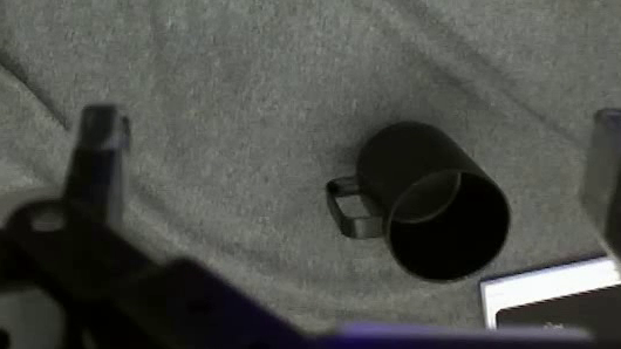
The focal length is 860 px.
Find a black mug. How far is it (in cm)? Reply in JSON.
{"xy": [409, 173], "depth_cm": 58.0}
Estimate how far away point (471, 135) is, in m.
0.654
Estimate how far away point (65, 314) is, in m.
0.106
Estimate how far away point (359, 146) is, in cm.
65.5
